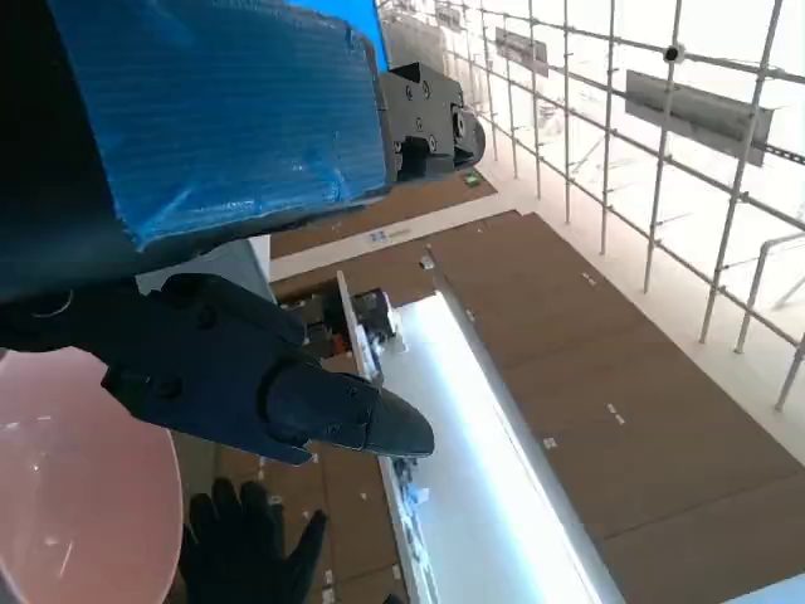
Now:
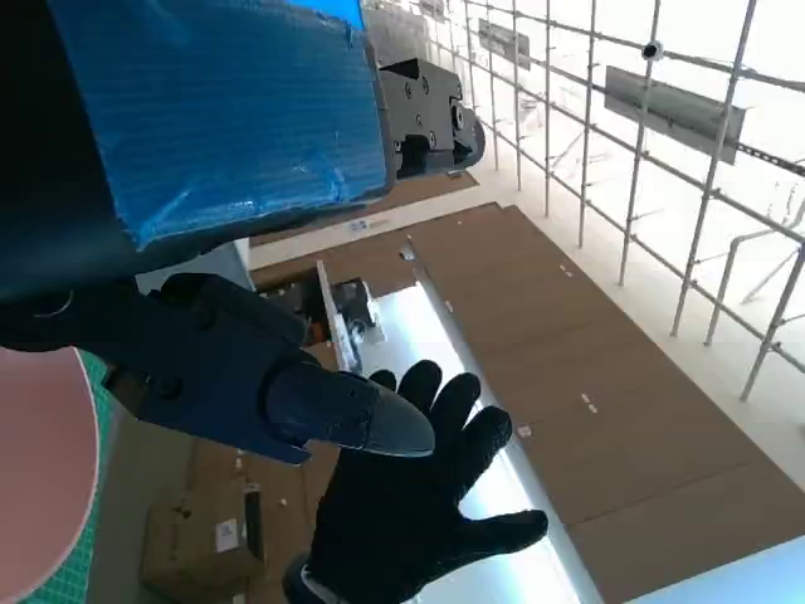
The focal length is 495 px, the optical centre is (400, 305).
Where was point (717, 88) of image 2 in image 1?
[742, 89]
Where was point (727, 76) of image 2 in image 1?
[753, 76]
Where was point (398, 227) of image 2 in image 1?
[417, 236]
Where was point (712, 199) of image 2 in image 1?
[740, 202]
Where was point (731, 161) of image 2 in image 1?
[759, 163]
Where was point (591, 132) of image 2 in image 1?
[612, 137]
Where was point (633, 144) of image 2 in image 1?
[655, 148]
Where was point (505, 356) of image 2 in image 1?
[527, 366]
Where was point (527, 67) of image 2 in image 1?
[545, 74]
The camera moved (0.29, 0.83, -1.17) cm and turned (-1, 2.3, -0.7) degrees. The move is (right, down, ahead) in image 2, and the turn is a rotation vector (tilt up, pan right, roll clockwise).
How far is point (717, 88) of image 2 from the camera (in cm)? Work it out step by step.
Same point in image 1: (742, 89)
Lens distortion: small
Without the rotation = (742, 89) rotated by (1, -2.3, 0.7) degrees = (718, 89)
Shift in x = 718 − 717 = 1 px, too small to triangulate
Depth ≈ 254.3 cm
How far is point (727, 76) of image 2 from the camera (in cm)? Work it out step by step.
Same point in image 1: (753, 76)
Lens distortion: small
Without the rotation = (753, 76) rotated by (1, -2.3, 0.7) degrees = (729, 76)
Shift in x = 729 − 727 = 2 px, too small to triangulate
Depth ≈ 246.0 cm
